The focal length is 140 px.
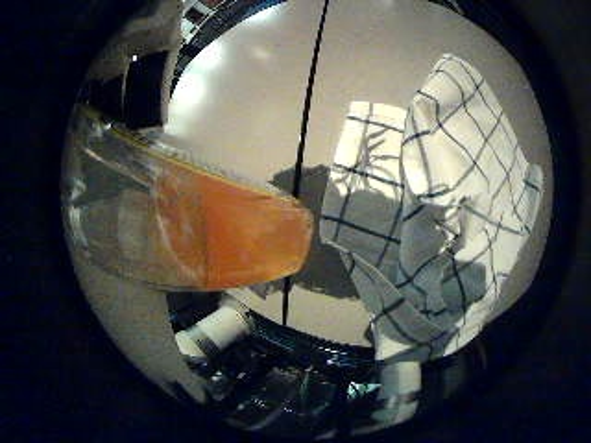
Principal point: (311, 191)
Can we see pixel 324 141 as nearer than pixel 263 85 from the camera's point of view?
Yes

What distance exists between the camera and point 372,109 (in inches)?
5.55

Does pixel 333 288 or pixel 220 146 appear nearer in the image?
pixel 333 288

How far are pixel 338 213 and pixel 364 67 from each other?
0.636ft

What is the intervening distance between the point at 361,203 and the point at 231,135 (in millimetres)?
231

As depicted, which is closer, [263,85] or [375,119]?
[375,119]

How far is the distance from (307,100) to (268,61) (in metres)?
0.15

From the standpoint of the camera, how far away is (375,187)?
0.14 m

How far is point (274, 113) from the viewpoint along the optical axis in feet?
0.60

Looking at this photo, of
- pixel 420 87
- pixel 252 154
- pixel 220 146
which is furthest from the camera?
pixel 220 146

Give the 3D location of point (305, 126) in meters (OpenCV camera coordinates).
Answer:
(-0.013, -0.074, 0.169)

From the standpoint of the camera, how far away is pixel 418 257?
10.7cm

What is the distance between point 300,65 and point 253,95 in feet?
0.30

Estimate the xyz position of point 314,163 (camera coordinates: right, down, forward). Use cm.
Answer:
(-0.1, -2.6, 16.2)

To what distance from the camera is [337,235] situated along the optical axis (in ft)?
0.48

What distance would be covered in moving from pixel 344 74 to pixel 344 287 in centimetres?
27.1

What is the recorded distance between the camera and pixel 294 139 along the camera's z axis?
6.67 inches

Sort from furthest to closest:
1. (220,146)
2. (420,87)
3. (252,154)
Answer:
(220,146)
(252,154)
(420,87)

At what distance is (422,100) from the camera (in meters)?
0.10

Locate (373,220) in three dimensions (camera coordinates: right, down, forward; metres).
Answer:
(0.060, 0.036, 0.137)

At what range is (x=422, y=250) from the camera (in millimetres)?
108

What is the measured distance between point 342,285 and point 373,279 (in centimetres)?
6.1

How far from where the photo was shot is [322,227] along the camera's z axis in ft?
0.46
